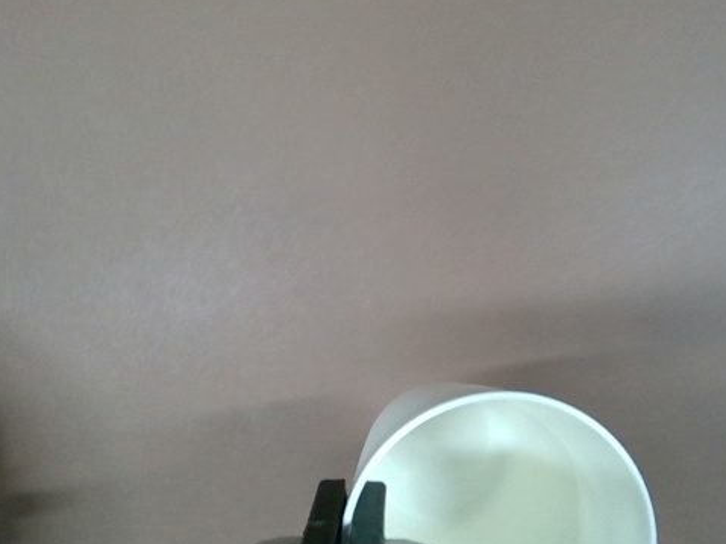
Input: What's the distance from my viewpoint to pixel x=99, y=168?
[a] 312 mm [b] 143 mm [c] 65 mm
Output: [a]
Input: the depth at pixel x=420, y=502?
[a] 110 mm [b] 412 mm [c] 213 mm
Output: [c]
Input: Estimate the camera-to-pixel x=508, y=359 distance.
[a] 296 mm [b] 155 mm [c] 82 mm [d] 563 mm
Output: [a]
